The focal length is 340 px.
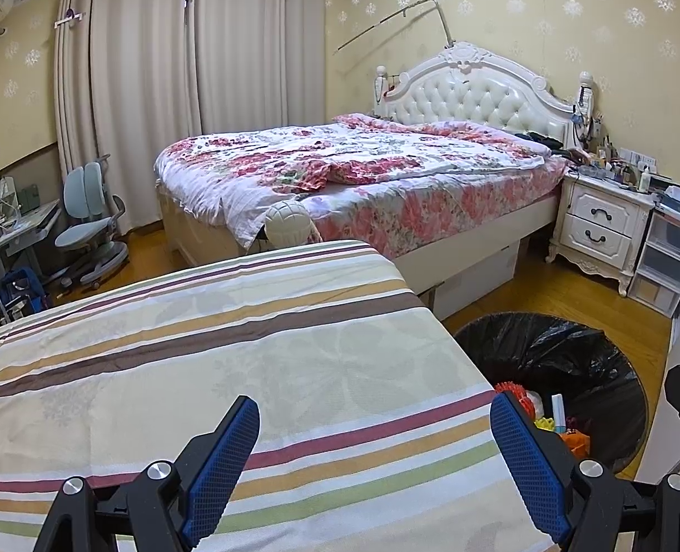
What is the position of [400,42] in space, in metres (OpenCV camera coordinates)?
(0.466, -2.102, 2.490)

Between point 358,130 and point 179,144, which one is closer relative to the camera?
point 179,144

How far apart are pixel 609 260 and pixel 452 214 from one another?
1.140 metres

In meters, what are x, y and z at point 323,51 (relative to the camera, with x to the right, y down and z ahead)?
(-0.223, -2.264, 2.889)

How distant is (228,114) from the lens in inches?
103.81

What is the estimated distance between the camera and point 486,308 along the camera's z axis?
138.4 centimetres

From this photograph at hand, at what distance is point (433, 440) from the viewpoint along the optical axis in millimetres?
201

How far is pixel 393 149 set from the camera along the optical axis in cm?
120.2

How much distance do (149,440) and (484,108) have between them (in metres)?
2.557

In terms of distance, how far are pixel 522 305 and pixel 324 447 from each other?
4.752ft

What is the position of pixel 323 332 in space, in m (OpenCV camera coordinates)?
(-0.016, 0.052, 0.310)

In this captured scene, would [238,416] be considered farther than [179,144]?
No

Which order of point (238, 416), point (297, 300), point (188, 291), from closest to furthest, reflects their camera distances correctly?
1. point (238, 416)
2. point (297, 300)
3. point (188, 291)

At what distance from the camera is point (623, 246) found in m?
1.318

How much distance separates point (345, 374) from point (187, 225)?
1578 mm

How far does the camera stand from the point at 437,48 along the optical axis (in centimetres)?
224.2

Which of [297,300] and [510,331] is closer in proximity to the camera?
[297,300]

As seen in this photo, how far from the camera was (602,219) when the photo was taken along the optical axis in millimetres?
1378

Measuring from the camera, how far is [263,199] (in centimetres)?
71.5

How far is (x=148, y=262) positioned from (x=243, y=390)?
7.289 feet

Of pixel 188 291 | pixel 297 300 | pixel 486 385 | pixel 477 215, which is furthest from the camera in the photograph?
pixel 477 215

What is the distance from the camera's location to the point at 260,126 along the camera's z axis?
286.4 centimetres

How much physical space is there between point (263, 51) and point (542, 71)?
229.0 cm
